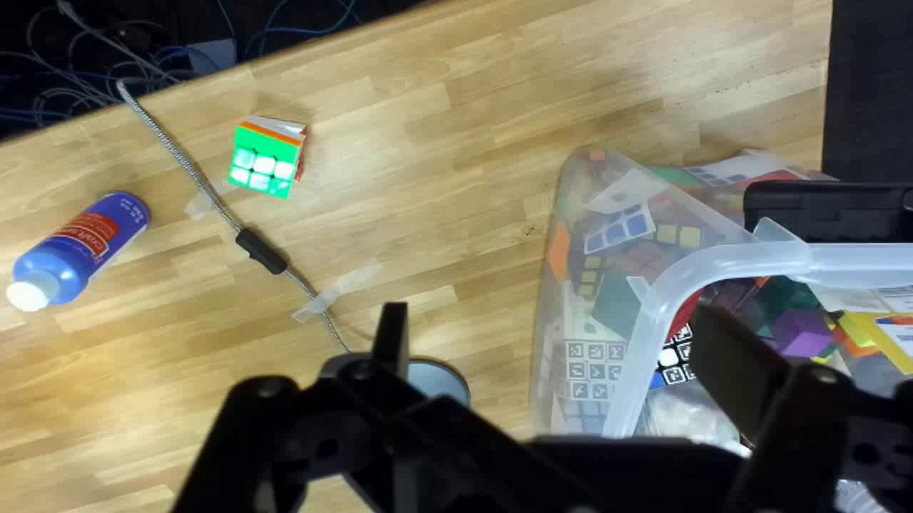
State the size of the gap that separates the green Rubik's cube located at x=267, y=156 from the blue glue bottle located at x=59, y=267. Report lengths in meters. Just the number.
0.111
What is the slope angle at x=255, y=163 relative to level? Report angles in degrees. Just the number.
6
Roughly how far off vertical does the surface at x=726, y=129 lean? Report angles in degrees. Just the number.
90
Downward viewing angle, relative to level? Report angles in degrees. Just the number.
61
